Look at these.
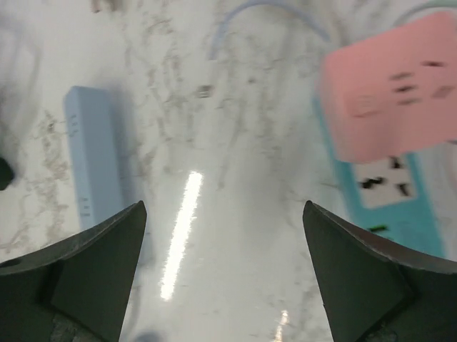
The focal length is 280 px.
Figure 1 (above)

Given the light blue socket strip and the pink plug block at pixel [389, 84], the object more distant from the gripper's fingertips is the light blue socket strip.
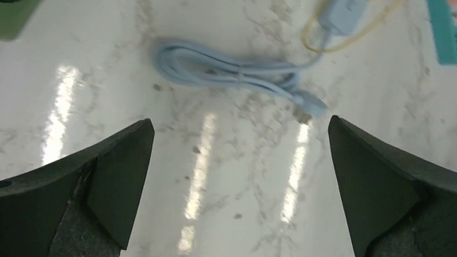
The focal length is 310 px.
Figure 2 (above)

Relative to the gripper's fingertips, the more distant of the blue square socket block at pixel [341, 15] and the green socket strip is the blue square socket block.
